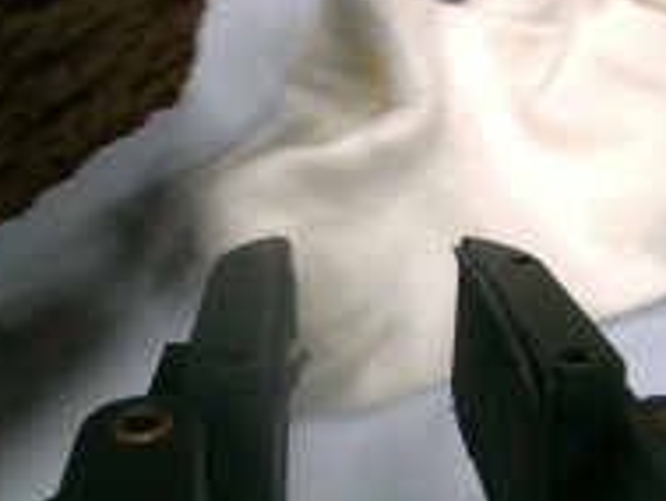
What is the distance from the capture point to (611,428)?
0.073m

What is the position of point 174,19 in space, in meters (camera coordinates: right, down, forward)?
(-0.025, -0.036, 0.120)

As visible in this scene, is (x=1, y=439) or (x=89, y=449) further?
(x=1, y=439)

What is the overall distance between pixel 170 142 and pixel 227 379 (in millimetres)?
79

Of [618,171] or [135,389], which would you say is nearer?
[135,389]

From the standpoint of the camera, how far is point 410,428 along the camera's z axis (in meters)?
0.129

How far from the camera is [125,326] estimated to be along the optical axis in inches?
4.93

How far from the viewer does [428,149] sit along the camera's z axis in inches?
5.23

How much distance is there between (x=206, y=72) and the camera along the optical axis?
5.84 inches

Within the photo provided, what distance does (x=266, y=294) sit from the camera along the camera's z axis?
0.084m

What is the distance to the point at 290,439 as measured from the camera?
0.126 metres

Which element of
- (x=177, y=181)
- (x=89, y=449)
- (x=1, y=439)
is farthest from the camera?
(x=177, y=181)

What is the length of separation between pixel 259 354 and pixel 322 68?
8.3 centimetres

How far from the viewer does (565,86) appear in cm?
15.8

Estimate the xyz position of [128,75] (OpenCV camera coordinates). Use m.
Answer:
(-0.033, -0.028, 0.122)

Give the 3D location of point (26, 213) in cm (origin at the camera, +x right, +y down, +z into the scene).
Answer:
(-5.2, -0.6, 12.6)

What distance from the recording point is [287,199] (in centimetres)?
12.3

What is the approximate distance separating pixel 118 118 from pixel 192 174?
0.70 inches

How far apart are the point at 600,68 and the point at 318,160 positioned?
0.247ft

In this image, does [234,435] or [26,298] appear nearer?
[234,435]

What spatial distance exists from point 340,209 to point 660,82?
85 mm

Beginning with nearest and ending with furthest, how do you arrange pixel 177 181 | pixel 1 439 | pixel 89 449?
pixel 89 449
pixel 1 439
pixel 177 181
